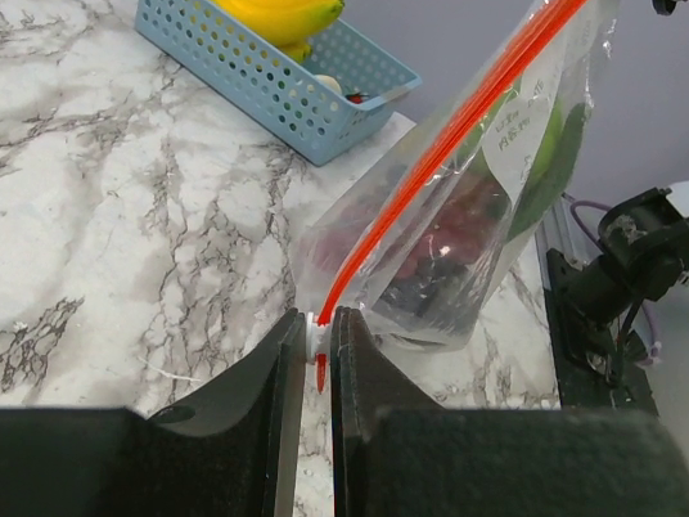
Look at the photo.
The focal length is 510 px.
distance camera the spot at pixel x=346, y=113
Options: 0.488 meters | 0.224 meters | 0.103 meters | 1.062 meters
0.488 meters
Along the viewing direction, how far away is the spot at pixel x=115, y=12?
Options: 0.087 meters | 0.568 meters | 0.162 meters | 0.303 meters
0.568 meters
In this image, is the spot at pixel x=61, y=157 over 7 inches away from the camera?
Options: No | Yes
Yes
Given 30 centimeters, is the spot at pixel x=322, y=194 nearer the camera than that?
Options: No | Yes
No
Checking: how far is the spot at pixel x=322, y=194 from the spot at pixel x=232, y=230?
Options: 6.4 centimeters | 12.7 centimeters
12.7 centimeters
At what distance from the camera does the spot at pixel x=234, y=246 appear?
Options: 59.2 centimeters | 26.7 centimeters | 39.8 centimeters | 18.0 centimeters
39.8 centimeters
